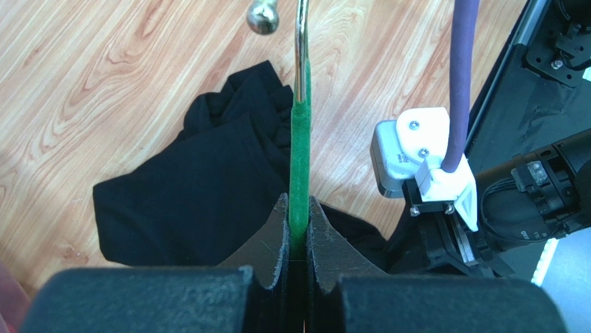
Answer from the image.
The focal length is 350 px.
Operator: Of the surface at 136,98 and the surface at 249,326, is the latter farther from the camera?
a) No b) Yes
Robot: a) No
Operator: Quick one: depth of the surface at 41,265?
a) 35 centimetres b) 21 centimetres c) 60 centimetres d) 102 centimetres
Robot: a) 35 centimetres
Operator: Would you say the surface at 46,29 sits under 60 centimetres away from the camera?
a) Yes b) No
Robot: a) Yes
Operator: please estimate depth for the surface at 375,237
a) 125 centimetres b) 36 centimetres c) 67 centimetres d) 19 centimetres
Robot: b) 36 centimetres
